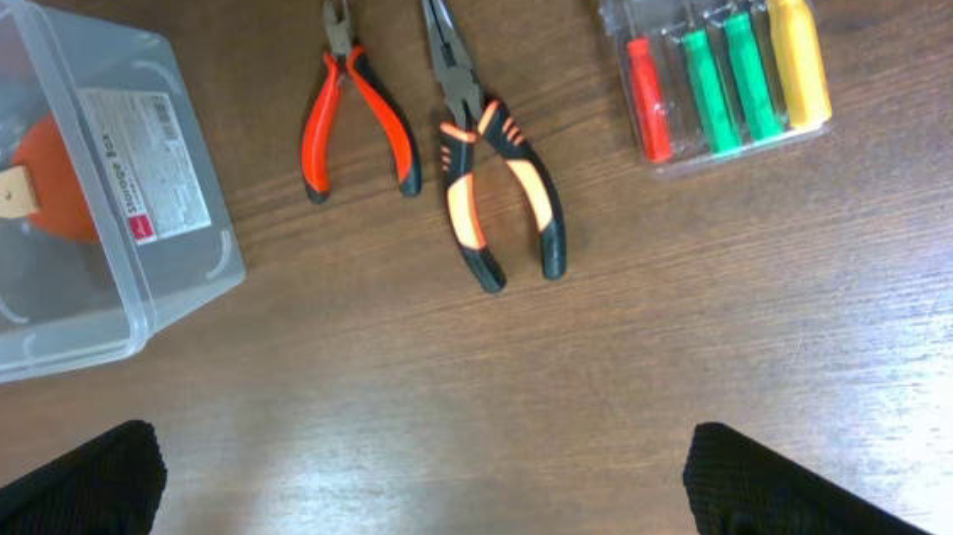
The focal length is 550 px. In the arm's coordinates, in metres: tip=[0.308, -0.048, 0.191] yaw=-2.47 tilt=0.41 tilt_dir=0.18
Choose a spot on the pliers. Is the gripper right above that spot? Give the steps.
Pliers: pixel (463, 97)
Going straight down, the gripper lands at: (562, 236)
Offset right in the image ≈ -0.051 m
Offset up in the image ≈ 0.066 m
Image right, in the arm's axes = (cos(yaw), sin(yaw)) = (cos(-2.47), sin(-2.47)) = (-0.783, -0.622)
Image up, in the arm's axes = (-sin(yaw), cos(yaw)) = (0.622, -0.783)
Move = offset right · image right + offset up · image up = -0.051 · (-0.783, -0.622) + 0.066 · (0.622, -0.783) = (0.081, -0.020) m
New position = tip + move = (0.308, -0.048) + (0.081, -0.020) = (0.389, -0.068) m
Distance to move = √(0.081² + (-0.020)²) = 0.083 m
Lined up (within 0.02 m)? 0.083 ≥ 0.02, so no
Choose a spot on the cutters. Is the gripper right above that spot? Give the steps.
Cutters: pixel (380, 107)
Going straight down, the gripper lands at: (562, 236)
Offset right in the image ≈ -0.096 m
Offset up in the image ≈ 0.061 m
Image right, in the arm's axes = (cos(yaw), sin(yaw)) = (cos(-2.47), sin(-2.47)) = (-0.783, -0.622)
Image up, in the arm's axes = (-sin(yaw), cos(yaw)) = (0.622, -0.783)
Move = offset right · image right + offset up · image up = -0.096 · (-0.783, -0.622) + 0.061 · (0.622, -0.783) = (0.113, 0.012) m
New position = tip + move = (0.308, -0.048) + (0.113, 0.012) = (0.421, -0.036) m
Distance to move = √(0.113² + 0.012²) = 0.114 m
Lined up (within 0.02 m)? 0.114 ≥ 0.02, so no
